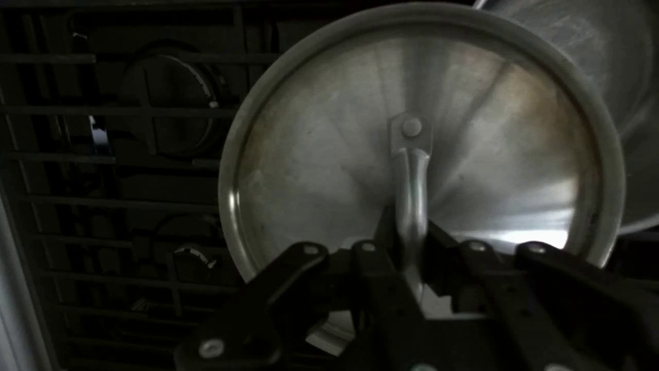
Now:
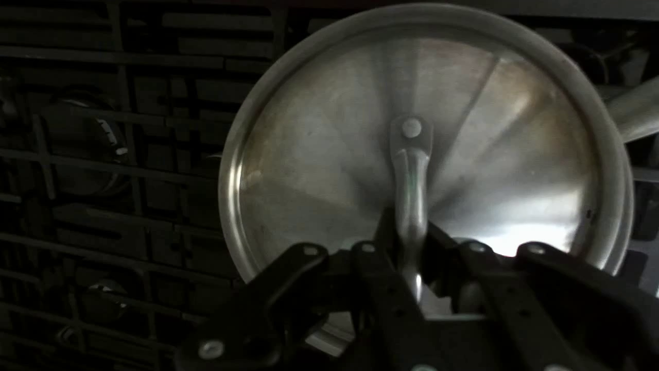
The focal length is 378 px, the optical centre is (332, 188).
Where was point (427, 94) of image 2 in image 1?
moved
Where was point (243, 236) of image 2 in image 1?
moved
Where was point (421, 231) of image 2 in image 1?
moved
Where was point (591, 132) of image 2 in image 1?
moved
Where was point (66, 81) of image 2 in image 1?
[154, 37]
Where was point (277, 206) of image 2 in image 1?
moved
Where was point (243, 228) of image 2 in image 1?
moved
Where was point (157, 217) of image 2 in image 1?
hidden
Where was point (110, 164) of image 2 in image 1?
[219, 111]
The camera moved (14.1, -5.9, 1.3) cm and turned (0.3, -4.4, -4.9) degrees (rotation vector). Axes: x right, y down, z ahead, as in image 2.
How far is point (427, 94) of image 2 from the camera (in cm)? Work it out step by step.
Same point in image 1: it moved, so can't triangulate
Depth by eye ≈ 17.7 cm
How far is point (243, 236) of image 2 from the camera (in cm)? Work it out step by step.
Same point in image 1: it moved, so can't triangulate
Depth by eye ≈ 20.3 cm
